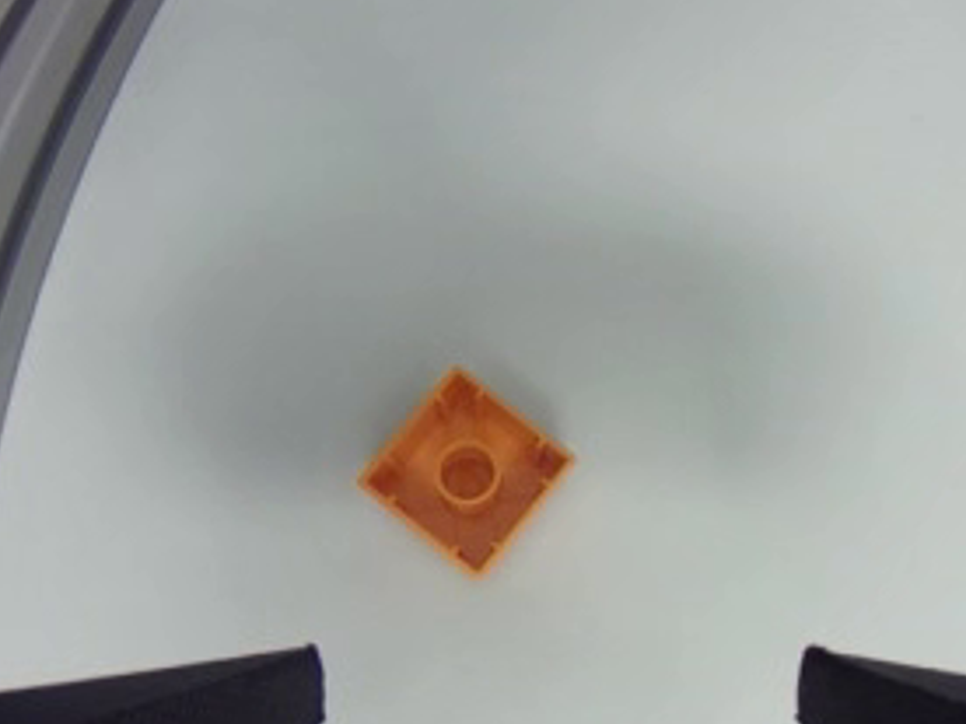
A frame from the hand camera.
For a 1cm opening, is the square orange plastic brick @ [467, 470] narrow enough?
No
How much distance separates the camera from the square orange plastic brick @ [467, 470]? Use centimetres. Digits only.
16.4
